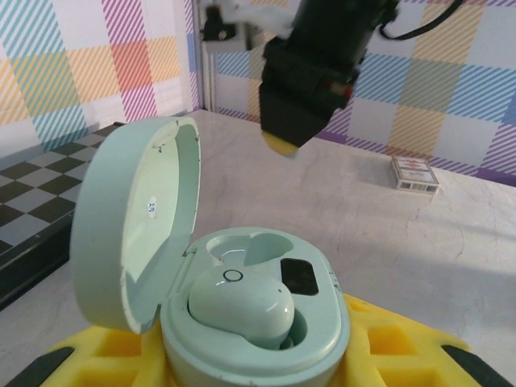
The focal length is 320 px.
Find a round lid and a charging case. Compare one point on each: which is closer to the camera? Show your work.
Round lid: at (115, 241), depth ≈ 4.5 cm
Charging case: at (137, 265), depth ≈ 7.2 cm
Depths: 4.5 < 7.2
Answer: round lid
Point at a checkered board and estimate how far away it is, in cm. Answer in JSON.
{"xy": [40, 187], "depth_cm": 39.4}
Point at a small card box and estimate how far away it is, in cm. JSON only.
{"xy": [414, 173], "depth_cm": 50.4}
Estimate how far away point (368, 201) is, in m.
0.47
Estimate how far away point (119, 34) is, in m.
0.59
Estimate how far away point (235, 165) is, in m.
0.55
